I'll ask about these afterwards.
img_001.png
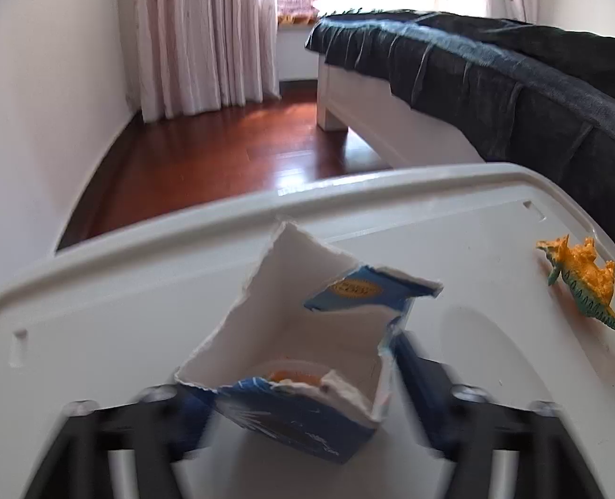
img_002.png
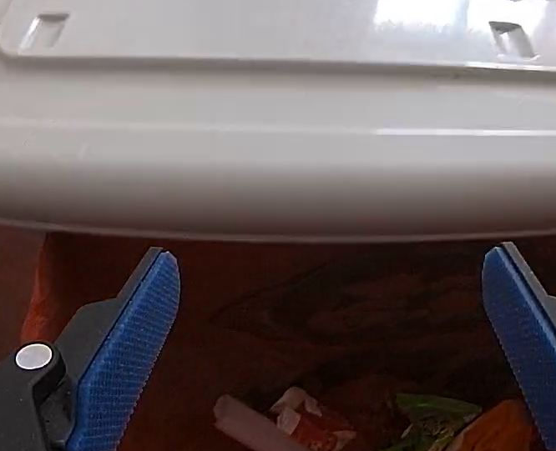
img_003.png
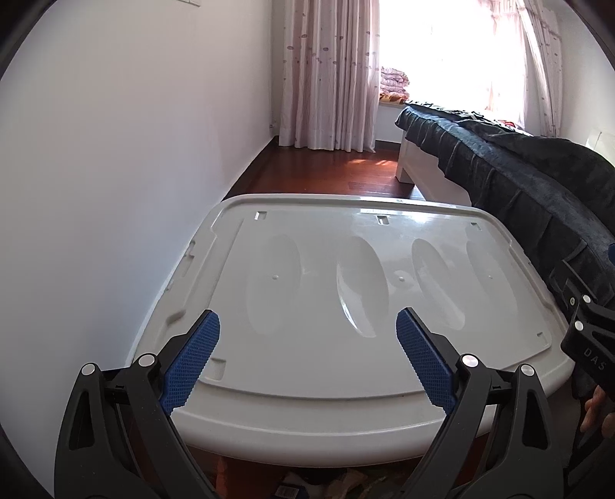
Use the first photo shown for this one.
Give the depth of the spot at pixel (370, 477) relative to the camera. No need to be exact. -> About 92 mm.
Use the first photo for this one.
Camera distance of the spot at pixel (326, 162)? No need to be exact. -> About 1011 mm.
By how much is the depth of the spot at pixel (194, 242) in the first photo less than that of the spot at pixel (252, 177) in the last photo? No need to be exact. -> 1208 mm.
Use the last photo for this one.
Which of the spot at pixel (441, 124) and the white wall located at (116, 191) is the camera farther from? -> The spot at pixel (441, 124).
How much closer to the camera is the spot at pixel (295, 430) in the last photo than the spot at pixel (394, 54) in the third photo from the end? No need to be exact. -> 355 mm.
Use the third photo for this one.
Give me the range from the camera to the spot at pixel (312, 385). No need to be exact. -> About 204 mm.
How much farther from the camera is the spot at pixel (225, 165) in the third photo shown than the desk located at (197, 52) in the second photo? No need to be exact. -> 809 mm.
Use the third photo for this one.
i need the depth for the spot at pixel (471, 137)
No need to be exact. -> About 593 mm.
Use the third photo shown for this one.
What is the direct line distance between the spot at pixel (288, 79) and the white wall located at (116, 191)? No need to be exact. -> About 1658 mm.
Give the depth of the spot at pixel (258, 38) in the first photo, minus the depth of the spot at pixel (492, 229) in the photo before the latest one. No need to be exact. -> 1080 mm.
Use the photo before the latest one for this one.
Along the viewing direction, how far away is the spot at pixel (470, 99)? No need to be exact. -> About 201 mm.
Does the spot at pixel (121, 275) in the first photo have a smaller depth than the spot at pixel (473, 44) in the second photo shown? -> Yes.
